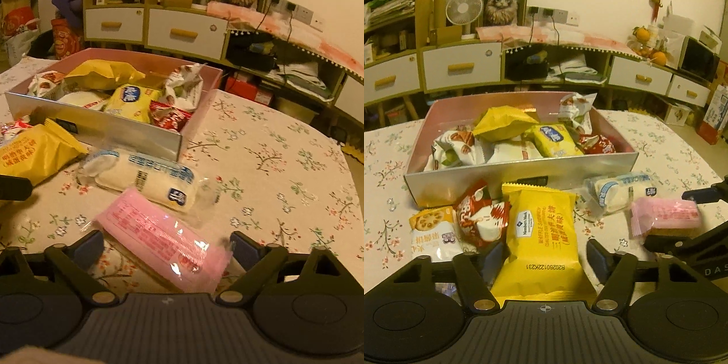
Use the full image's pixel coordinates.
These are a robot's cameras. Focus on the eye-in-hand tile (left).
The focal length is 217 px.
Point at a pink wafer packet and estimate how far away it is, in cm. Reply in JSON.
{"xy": [165, 242], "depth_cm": 13.0}
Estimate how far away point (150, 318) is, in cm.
4.8
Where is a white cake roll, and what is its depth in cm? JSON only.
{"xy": [145, 179], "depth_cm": 17.4}
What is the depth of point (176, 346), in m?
0.04
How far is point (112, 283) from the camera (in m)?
0.13
